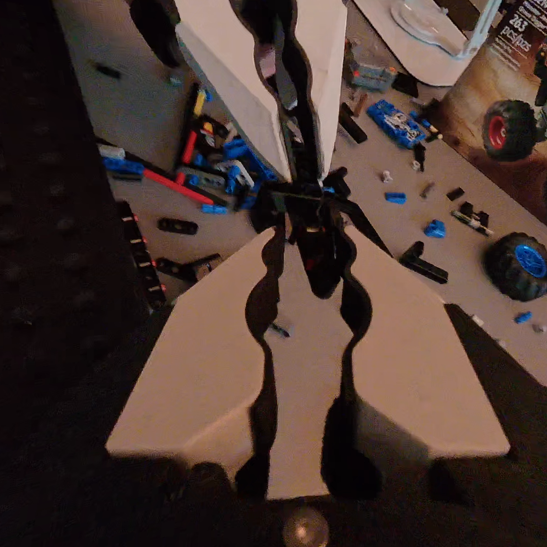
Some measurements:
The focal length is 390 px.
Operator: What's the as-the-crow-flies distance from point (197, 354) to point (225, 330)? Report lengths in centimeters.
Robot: 0.8 centimeters
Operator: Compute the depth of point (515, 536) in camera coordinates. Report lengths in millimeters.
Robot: 47 millimeters
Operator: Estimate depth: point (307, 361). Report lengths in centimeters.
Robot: 22.9 centimeters
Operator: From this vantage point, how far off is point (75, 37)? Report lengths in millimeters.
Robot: 301 millimeters
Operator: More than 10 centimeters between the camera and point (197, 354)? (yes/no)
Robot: no
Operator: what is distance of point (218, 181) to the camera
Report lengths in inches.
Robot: 10.4 inches
